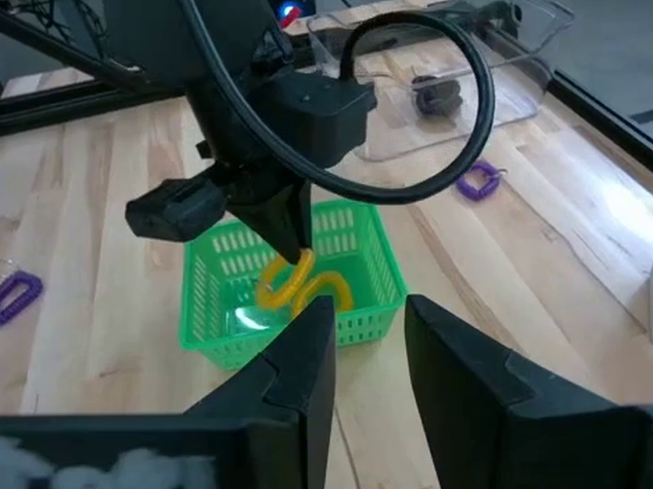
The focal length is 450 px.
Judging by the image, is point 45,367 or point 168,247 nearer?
point 45,367

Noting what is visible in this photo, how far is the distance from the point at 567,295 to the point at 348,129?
230 millimetres

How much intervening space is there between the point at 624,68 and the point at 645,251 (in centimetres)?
242.5

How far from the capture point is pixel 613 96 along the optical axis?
2072 mm

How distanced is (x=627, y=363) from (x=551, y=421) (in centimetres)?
31.9

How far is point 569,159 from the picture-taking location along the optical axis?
457mm

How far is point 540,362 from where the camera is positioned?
0.31 metres

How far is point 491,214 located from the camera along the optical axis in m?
0.42

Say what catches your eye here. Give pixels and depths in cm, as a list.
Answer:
- green tray (358, 291): 37.2 cm

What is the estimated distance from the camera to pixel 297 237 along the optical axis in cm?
31.9

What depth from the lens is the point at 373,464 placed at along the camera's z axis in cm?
28.2

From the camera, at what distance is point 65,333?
14.86 inches

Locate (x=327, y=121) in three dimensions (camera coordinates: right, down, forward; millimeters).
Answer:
(1, -63, 228)

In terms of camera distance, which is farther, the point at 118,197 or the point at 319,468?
the point at 118,197

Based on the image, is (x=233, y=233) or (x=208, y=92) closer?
(x=208, y=92)

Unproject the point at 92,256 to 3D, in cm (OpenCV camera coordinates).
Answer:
(-22.5, 1.2, 43.6)

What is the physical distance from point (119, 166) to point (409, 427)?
0.44m

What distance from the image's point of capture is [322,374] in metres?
0.07
